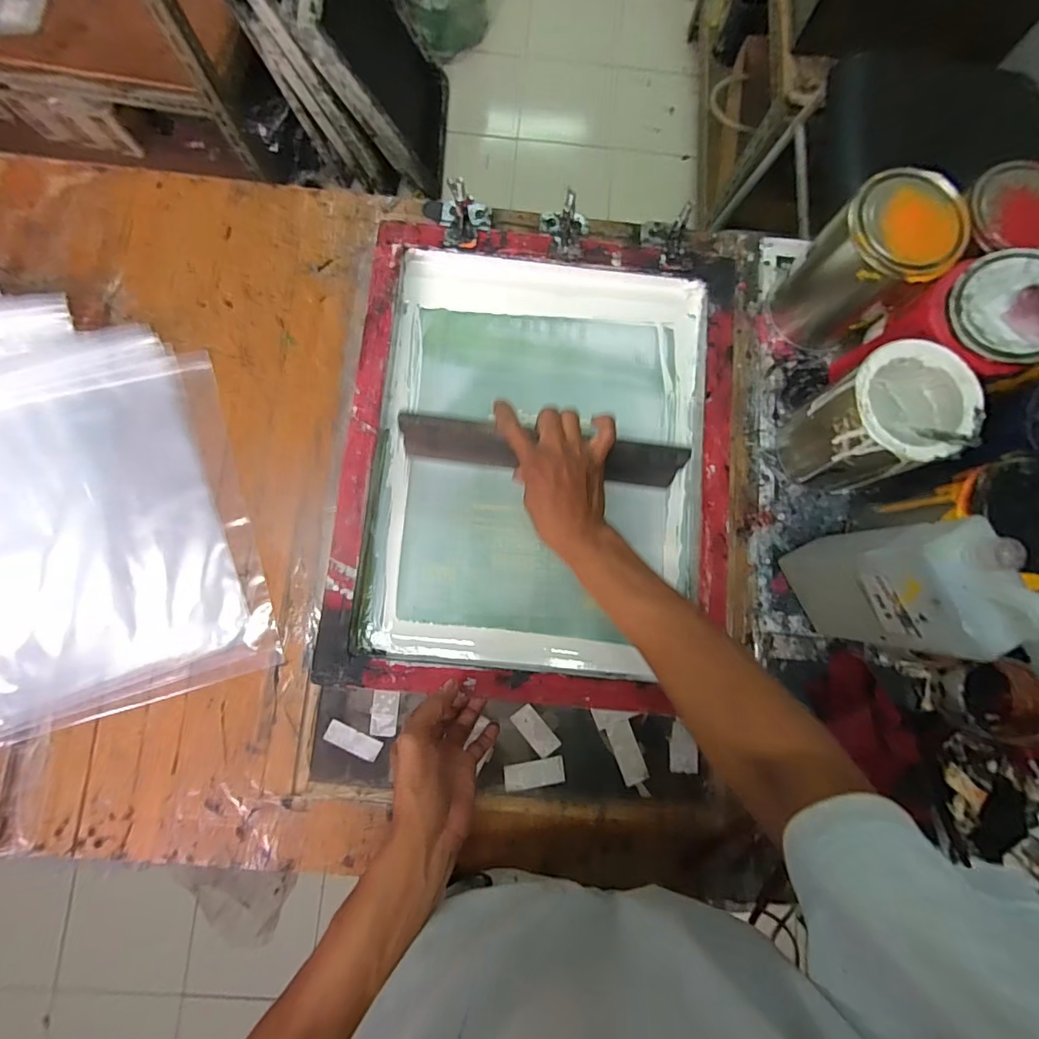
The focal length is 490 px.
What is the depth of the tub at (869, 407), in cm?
49.8
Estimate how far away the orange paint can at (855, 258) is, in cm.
51.9
